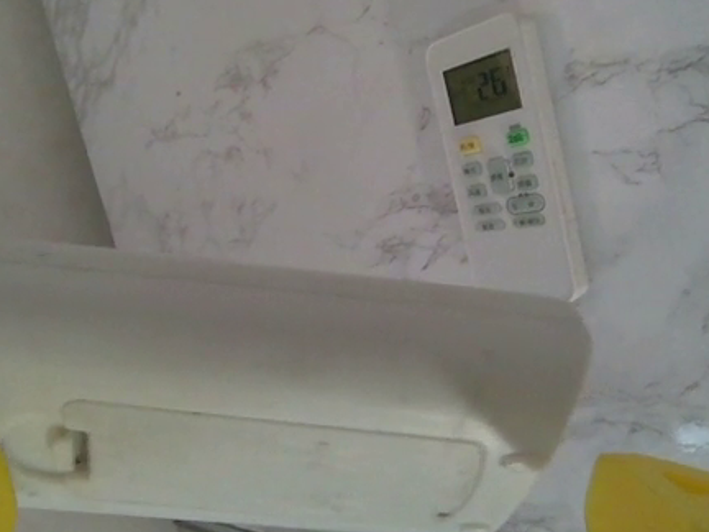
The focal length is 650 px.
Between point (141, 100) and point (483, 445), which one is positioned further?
point (141, 100)

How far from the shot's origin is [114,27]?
577mm

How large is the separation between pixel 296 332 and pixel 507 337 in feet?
0.097

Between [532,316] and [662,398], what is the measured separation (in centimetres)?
22.9

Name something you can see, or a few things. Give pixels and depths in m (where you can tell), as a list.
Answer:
- closed battery cover (265, 458): 0.093 m
- display window (483, 87)
- remote control (506, 163): 0.298 m

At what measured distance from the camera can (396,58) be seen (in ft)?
1.145

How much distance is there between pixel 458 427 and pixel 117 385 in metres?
0.047

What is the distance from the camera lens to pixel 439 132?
1.119 ft

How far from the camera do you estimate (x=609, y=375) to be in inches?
12.09

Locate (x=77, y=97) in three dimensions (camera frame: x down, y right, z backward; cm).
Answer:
(-18.5, -30.4, -67.6)

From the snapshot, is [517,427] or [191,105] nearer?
[517,427]

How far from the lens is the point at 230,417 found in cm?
8.7

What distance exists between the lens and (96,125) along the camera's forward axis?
2.167 feet

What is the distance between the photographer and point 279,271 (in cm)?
9.1

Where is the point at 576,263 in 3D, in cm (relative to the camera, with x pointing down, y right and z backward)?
(-0.1, 9.7, -29.4)

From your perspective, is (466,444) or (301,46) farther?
(301,46)

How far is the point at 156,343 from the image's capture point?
0.082 meters

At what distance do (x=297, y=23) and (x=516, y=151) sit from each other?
0.181 metres
